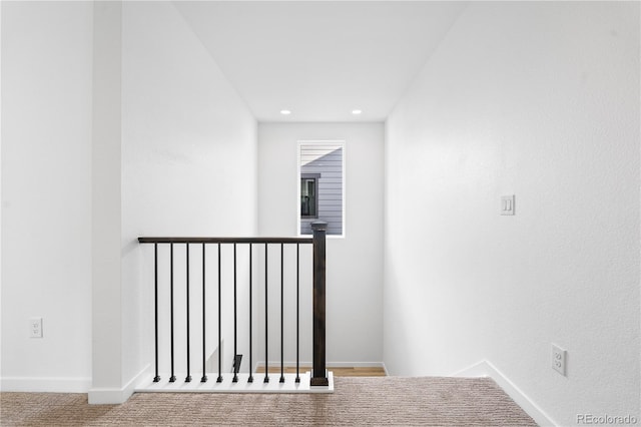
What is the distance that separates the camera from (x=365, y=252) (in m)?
5.53

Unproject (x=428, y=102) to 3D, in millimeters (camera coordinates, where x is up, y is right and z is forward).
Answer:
(989, 963, 3281)

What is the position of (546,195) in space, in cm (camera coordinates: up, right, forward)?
(8, 99, 160)

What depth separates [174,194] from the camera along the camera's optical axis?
2.48 m

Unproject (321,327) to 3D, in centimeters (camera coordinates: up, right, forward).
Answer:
(-63, 0, 204)

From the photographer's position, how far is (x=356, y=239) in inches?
218

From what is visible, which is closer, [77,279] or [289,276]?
[77,279]

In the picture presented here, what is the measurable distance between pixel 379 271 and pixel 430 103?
116 inches

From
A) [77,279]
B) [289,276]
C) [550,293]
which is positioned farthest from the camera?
[289,276]

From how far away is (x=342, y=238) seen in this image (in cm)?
554

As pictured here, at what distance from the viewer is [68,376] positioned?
80.4 inches

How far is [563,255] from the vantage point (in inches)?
58.9

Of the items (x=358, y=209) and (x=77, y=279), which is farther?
(x=358, y=209)

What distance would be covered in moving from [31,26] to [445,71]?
8.84 ft

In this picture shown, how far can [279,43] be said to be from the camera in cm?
290

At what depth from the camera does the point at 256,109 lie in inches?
189

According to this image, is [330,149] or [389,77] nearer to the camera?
[389,77]

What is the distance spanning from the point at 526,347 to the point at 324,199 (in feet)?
13.4

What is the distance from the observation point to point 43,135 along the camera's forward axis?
2.05m

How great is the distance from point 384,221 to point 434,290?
2452 mm

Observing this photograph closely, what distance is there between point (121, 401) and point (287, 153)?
4.14m

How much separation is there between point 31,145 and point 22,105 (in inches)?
9.0

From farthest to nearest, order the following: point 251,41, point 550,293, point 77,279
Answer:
point 251,41 > point 77,279 > point 550,293
